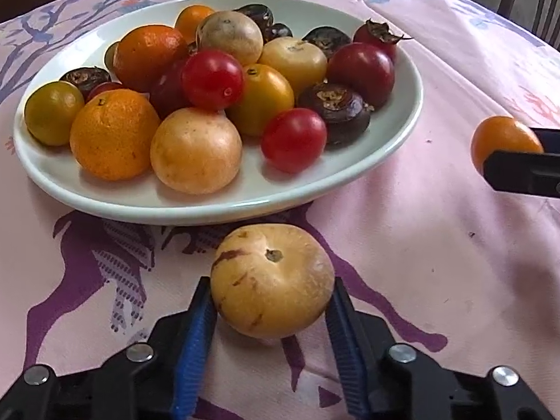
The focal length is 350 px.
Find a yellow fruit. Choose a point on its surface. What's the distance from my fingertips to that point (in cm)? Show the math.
Where the fingertips would meet: pixel (269, 292), depth ≈ 13.1 cm
Yellow fruit: pixel (272, 285), depth ≈ 10.2 cm
Forward = object depth - fingertip depth = 10.2 - 13.1 = -2.9 cm
Right of the fingertips ≈ 0.1 cm
Down from the fingertips ≈ -1.0 cm
Straight-line distance = √(forward² + right² + down²) = √((-2.9)² + 0.1² + (-1.0)²) = 3.1 cm
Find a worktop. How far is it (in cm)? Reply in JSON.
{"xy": [474, 280], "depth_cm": 14.0}
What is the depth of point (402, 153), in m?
0.195
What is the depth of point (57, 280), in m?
0.140
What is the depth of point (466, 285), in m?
0.139
